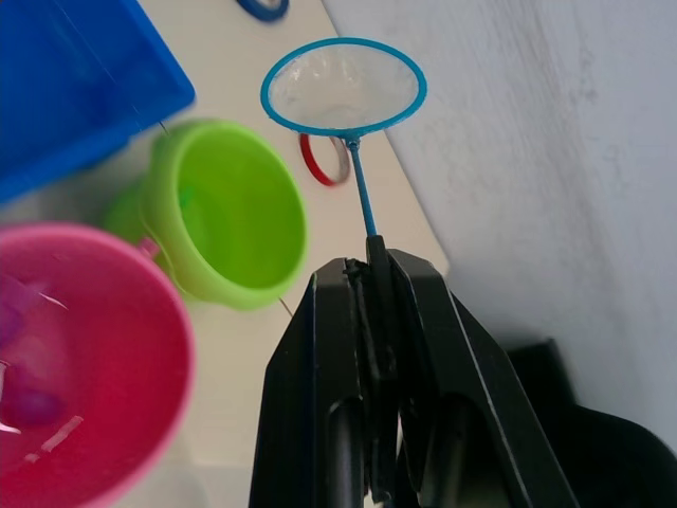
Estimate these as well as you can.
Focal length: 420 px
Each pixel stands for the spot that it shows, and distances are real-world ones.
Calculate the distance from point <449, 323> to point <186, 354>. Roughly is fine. About 18cm
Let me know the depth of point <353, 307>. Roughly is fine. About 7cm
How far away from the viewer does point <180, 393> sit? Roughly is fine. About 21cm
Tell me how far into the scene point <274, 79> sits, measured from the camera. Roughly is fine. About 18cm
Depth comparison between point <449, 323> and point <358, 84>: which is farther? Point <358, 84>
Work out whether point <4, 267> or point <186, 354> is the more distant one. Point <186, 354>
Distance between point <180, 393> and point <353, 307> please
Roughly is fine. About 17cm
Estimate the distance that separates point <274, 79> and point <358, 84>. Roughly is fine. About 4cm
